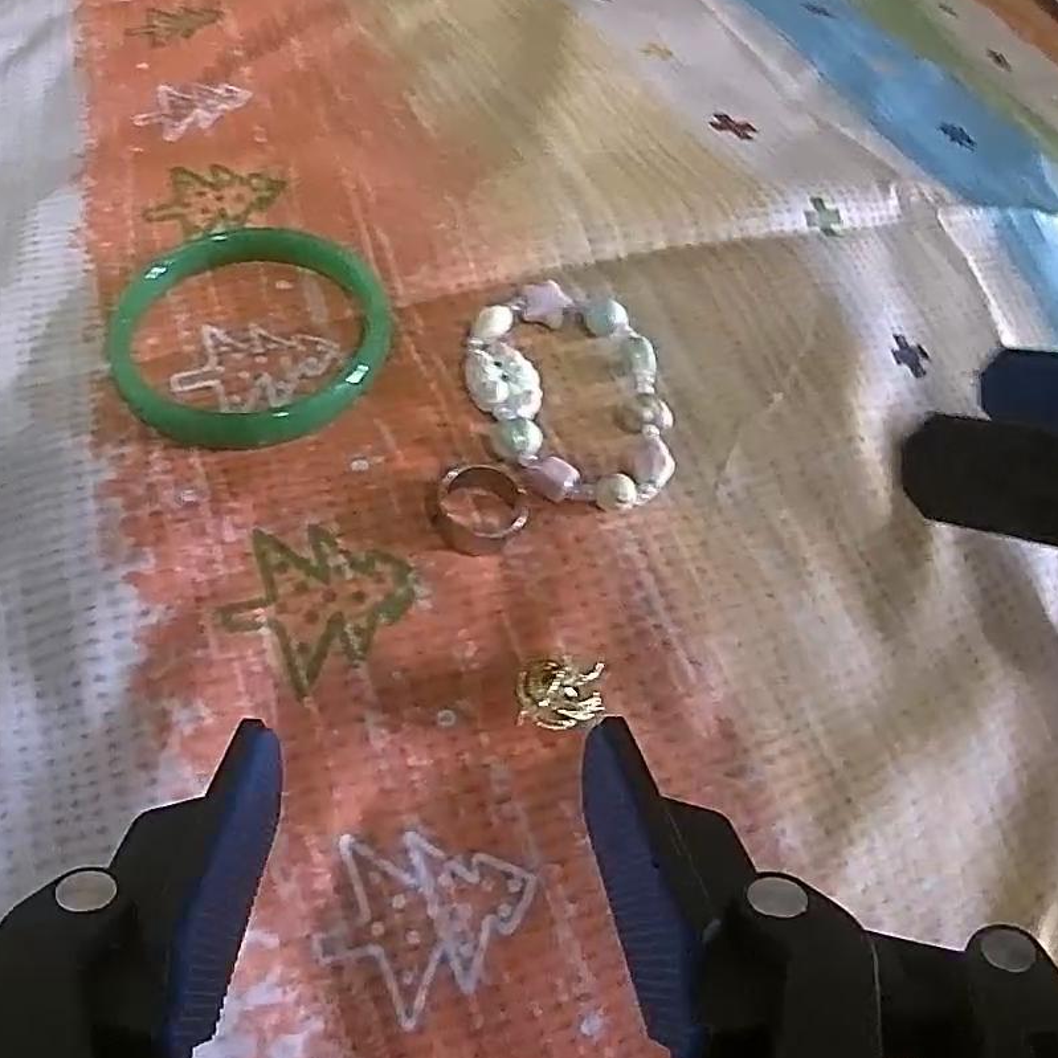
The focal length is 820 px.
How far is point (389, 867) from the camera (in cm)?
14.6
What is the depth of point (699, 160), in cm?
25.0
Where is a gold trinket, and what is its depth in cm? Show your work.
Pixel: (560, 695)
Edges: (515, 695), (603, 695)
Size in pixels = 603 - 515 = 88 px
Actual size ≈ 1.9 cm
Distance = focal length * actual size / size in pixels = 820 * 1.9 / 88 = 17.7 cm
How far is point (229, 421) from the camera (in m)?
0.189
